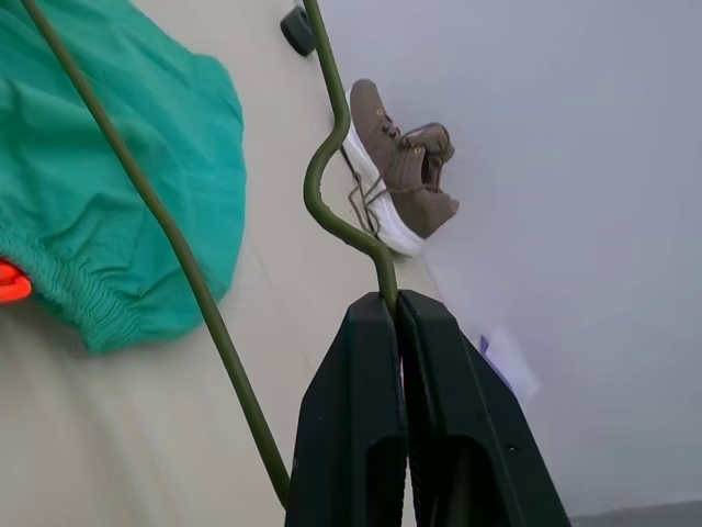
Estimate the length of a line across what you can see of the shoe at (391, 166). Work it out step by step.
Actual span ≈ 12.3 cm
Edges: (352, 171), (445, 161)
Span in pixels = sqrt((445 - 352)^2 + (171 - 161)^2) = 94 px
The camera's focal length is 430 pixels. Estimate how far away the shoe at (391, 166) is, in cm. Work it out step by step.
Depth = focal length * actual span / span in pixels = 430 * 12.3 / 94 = 56.3 cm
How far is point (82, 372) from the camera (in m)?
0.209
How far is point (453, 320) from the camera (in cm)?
7.9
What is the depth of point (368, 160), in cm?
56.5
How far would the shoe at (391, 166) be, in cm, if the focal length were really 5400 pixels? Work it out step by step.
Depth = focal length * actual span / span in pixels = 5400 * 12.3 / 94 = 706.6 cm
